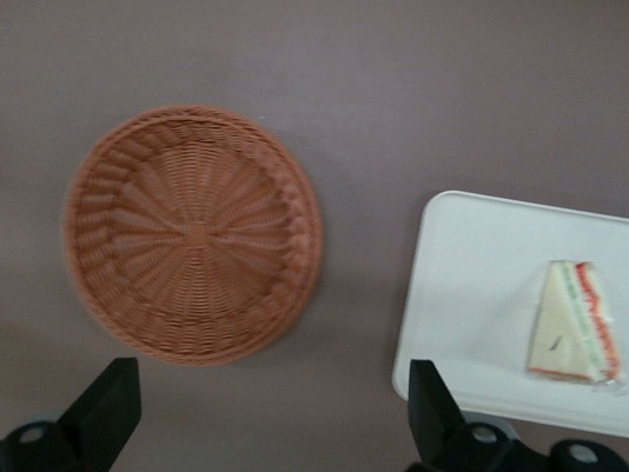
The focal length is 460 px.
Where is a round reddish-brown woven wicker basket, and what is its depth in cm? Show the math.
Location: (194, 220)
Edge pixels: (193, 107), (193, 364)
Size in pixels = 364 − 107 = 257 px
Physical size ≈ 28.9 cm
Depth = focal length × physical size / size in pixels = 460 × 28.9 / 257 = 51.7 cm
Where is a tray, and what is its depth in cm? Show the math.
Location: (485, 252)
Edge pixels: (536, 422), (571, 209)
Size in pixels = √((571 − 536)² + (422 − 209)²) = 216 px
Physical size ≈ 26.9 cm
Depth = focal length × physical size / size in pixels = 460 × 26.9 / 216 = 57.3 cm
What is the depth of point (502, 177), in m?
0.545
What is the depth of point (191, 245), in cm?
55.0
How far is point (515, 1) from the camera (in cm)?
52.6
